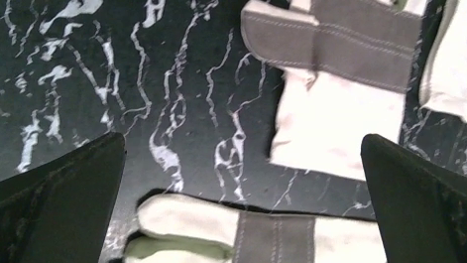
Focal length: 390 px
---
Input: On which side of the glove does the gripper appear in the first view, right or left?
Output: left
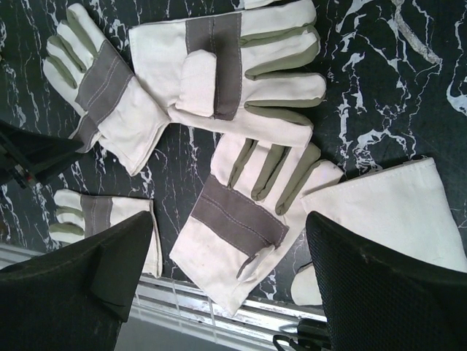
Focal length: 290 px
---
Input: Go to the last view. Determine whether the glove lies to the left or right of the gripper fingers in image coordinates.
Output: left
